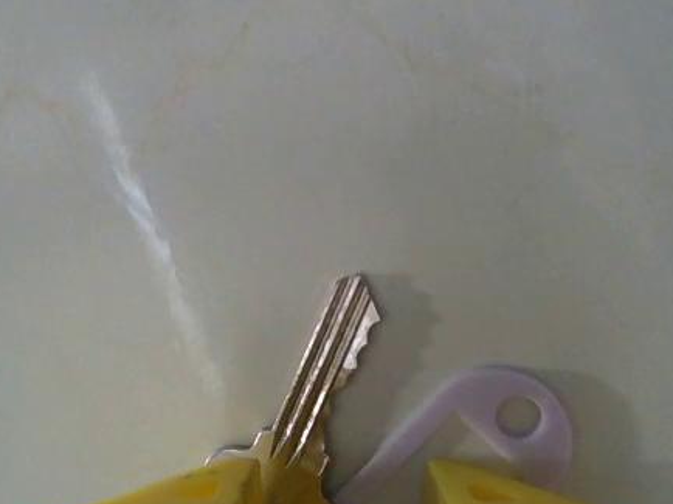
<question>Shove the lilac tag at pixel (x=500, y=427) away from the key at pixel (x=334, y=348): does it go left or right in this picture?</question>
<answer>right</answer>
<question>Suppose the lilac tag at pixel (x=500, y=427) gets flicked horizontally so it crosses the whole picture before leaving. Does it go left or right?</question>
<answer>left</answer>
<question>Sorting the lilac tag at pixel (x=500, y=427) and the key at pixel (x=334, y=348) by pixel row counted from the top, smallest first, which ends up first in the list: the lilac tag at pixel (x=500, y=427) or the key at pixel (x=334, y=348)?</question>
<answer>the key</answer>
